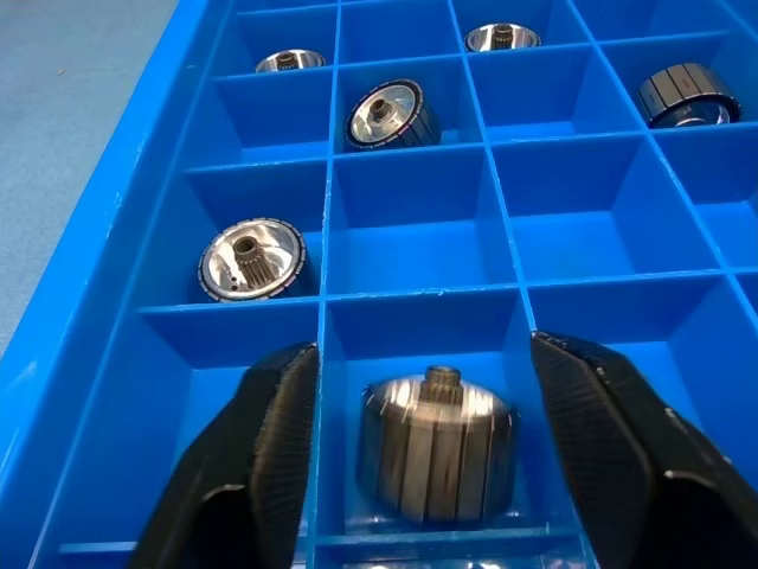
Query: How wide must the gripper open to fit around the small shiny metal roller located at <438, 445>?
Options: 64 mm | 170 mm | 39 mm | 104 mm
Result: 39 mm
